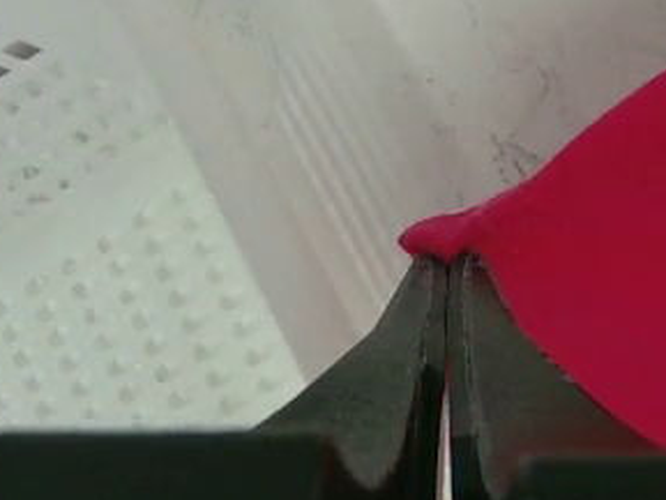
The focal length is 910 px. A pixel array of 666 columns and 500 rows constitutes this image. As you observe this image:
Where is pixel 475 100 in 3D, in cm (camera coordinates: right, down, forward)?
(4.3, -4.5, 26.7)

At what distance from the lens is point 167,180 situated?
30.5 centimetres

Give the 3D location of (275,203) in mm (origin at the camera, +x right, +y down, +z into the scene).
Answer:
(-11, -9, 178)

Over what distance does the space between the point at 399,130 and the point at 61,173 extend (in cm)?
10.7

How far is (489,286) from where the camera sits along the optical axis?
0.128m

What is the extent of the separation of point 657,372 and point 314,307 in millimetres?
103

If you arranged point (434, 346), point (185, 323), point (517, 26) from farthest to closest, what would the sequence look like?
point (185, 323) > point (517, 26) > point (434, 346)

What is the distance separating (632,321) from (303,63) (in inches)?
5.17

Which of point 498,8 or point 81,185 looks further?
point 81,185

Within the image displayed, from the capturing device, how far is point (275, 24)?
29.1 cm

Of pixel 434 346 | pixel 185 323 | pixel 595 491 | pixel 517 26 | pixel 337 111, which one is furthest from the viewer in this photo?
pixel 185 323

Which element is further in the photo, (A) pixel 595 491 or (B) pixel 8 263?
(B) pixel 8 263

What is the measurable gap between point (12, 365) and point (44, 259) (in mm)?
39

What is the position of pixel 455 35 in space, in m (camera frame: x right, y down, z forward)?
(0.037, -0.065, 0.269)

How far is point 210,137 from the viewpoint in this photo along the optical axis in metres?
0.182

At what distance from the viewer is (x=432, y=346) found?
10.4cm

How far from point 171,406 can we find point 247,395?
0.091ft

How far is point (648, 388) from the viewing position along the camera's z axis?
0.747 feet

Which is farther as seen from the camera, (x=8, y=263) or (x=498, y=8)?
(x=8, y=263)

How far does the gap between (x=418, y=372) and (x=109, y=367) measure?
0.236m

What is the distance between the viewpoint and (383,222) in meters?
0.280

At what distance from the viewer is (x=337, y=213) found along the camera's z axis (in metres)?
0.285

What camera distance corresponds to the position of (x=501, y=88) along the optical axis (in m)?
0.264
